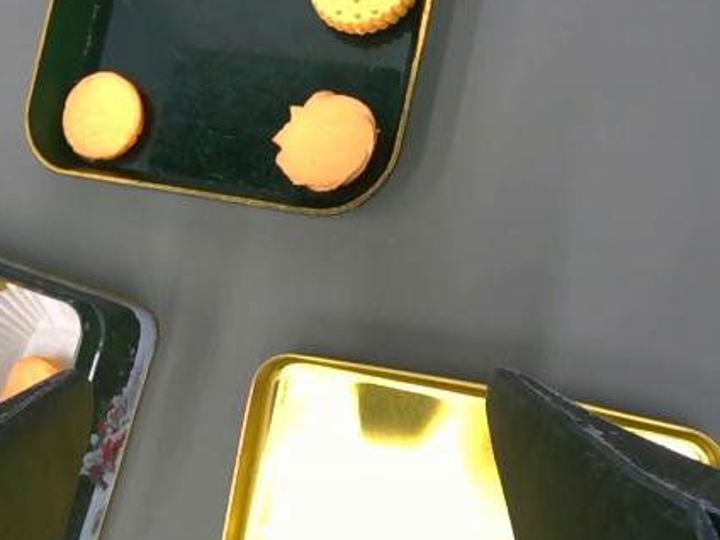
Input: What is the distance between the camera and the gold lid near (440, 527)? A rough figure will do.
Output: Its depth is about 259 millimeters.
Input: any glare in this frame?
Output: Yes, there's strong glare on the shiny gold surface at the bottom.
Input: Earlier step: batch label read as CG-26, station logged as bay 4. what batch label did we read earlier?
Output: The batch label was CG-26.
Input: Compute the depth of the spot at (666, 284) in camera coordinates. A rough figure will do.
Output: About 252 millimeters.
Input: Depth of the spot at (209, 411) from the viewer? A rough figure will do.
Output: Maybe 288 millimeters.
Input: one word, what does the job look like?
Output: Sorting
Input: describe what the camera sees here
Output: A dark green tray with a few biscuits, a shiny gold tray or lid, and part of a patterned tin with a paper liner sit on a grey surface, with dark gripper fingers at the bottom edges.
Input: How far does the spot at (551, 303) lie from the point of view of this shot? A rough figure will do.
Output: Approximately 260 millimeters.
